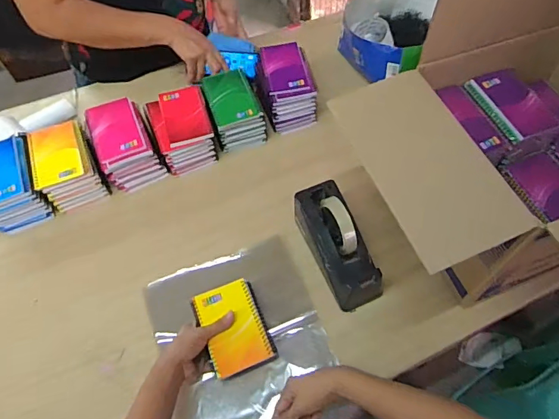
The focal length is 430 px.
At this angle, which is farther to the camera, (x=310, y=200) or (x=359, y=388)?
(x=310, y=200)

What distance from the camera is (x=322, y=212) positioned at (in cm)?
76.9

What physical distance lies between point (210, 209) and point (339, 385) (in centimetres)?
49.4

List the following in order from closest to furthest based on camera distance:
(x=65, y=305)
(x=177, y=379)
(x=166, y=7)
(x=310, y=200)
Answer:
(x=177, y=379), (x=310, y=200), (x=65, y=305), (x=166, y=7)

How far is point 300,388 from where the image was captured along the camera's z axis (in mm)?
630

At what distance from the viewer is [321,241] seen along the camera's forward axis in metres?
0.75

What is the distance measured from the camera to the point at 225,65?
1.05 metres

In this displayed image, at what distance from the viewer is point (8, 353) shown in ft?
2.72

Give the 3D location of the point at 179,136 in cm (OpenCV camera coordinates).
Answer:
(-20.0, -14.7, 89.4)

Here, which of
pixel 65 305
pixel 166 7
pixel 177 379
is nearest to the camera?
pixel 177 379

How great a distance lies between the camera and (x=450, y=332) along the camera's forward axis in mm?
768

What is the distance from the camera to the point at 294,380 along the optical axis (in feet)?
2.11

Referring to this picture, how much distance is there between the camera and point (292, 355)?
0.74 metres

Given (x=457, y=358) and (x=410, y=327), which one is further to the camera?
(x=457, y=358)

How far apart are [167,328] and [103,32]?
0.62 m

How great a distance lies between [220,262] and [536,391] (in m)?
0.81

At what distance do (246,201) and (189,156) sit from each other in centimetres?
15.3

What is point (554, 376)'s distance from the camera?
39.18 inches

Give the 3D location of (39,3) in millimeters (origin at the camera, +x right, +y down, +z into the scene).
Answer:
(-459, -396, 875)

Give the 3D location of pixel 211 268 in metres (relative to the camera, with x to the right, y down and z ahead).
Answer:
(-0.125, 0.109, 0.818)

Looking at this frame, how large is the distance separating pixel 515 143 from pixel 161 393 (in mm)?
646

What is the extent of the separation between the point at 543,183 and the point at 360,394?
44.4cm

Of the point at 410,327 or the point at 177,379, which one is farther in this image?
the point at 410,327
